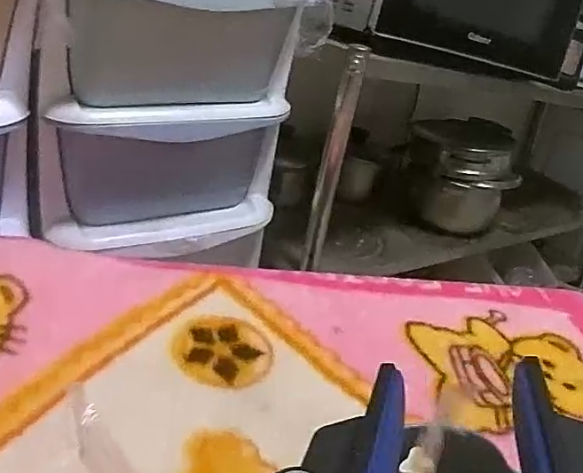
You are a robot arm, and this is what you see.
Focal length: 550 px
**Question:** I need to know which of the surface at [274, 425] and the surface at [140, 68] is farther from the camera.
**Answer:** surface at [140, 68]

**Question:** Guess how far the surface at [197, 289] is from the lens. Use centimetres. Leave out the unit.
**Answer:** 54.6

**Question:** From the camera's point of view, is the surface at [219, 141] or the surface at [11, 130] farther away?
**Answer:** surface at [219, 141]

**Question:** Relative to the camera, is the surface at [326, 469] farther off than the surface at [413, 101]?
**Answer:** No

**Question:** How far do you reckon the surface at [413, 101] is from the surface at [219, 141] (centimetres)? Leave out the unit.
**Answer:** 75.8

